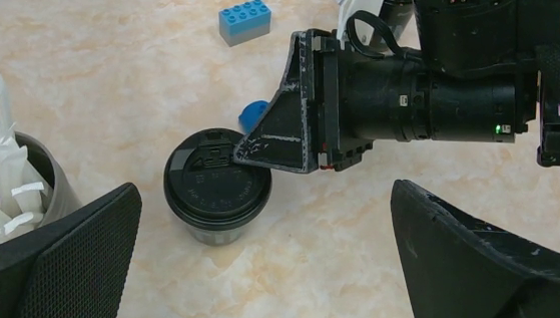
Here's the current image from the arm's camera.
Estimate the true distance between point (413, 21) and point (166, 229). (Unit: cm) Digits only.
Answer:
46.7
What is the Euclidean distance between point (330, 98) and point (535, 189), in cm? Digits only.
Answer:
33.8
Estimate the camera's range to point (493, 29). (Unit: cm) Digits only.
Answer:
21.6
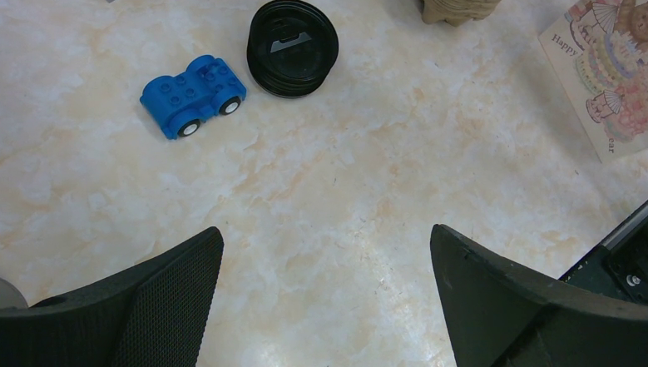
Estimate the true distance between point (515, 251) and point (486, 79). (Unit: cm) Digits only.
Answer:
23.3
What is the Euclidean distance between point (536, 66) and point (505, 7), in cm? Digits only.
Answer:
10.6
Estimate the camera's range to point (505, 7). (Unit: cm) Digits only.
Answer:
54.4
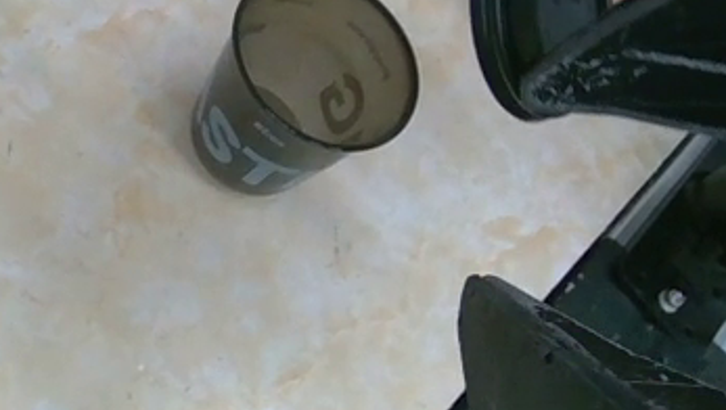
Estimate the true distance between point (683, 354) and point (11, 5). (Unit: cm) Digits only.
Answer:
42.0
What is the Euclidean distance between point (519, 310) and point (162, 180), in cm? Digits only.
Answer:
32.5
Estimate the camera's range to point (438, 392). (Unit: cm) Digits only.
Answer:
47.1
